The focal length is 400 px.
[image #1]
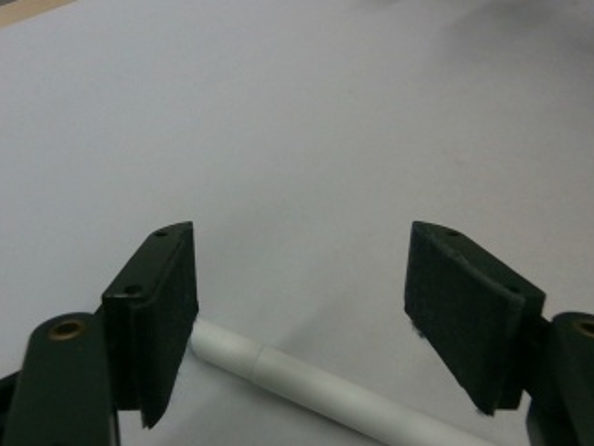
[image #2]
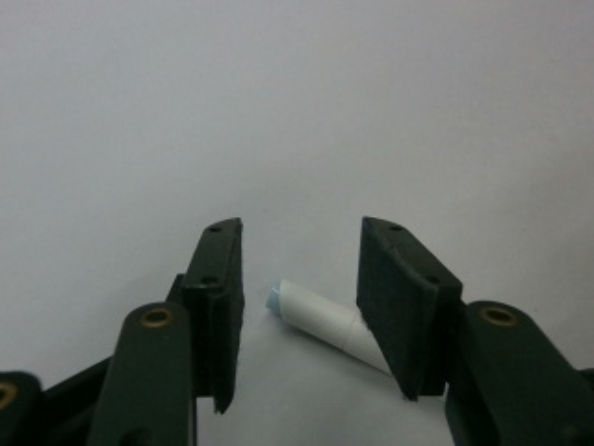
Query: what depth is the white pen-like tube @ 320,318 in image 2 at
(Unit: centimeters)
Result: 13.0 cm
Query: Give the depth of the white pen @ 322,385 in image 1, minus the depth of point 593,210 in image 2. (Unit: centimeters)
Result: -4.5 cm
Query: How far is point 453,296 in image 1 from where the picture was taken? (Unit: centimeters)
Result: 8.5 cm
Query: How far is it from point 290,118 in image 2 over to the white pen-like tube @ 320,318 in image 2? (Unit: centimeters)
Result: 10.9 cm
